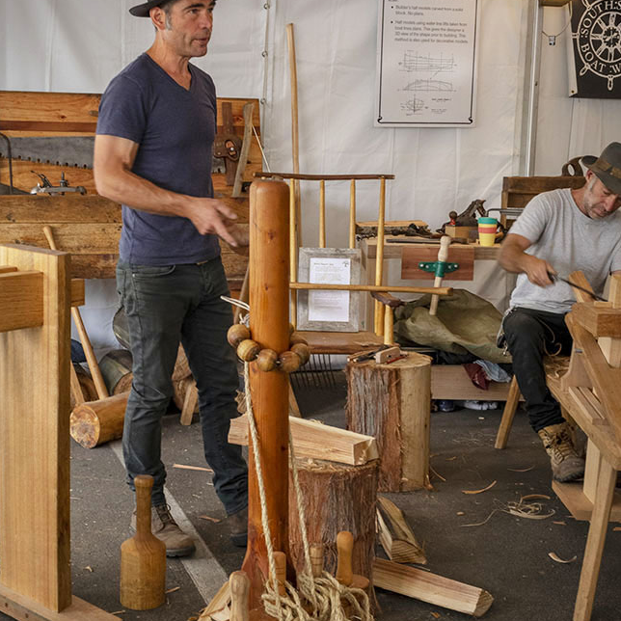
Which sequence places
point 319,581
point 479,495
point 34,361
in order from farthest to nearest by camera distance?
1. point 479,495
2. point 34,361
3. point 319,581

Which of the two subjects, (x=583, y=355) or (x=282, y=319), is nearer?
(x=282, y=319)

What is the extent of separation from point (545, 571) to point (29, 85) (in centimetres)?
379

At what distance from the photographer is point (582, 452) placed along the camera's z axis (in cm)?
402

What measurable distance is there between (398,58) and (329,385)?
2064 millimetres

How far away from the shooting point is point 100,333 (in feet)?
17.8

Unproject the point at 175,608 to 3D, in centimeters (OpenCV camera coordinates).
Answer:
(-40, 88, 268)

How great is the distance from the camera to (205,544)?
3.15m

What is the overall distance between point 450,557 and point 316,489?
0.68 meters

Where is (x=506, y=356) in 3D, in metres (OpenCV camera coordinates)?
(1.03, 0.24, 4.79)

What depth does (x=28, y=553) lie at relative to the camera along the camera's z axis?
8.16ft

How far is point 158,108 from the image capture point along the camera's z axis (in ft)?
9.38

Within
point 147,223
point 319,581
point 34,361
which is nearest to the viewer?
point 319,581

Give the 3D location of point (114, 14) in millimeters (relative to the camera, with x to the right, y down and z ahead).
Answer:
(-1110, -1671, 5193)

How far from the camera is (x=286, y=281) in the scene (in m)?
1.73

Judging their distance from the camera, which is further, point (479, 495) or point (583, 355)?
point (479, 495)

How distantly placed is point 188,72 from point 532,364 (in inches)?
72.9

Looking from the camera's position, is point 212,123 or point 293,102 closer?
point 212,123

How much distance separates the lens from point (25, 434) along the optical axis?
2.43m

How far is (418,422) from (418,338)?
4.22ft

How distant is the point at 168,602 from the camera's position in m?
2.72

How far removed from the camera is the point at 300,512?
66.1 inches

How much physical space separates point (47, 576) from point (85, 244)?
2439mm
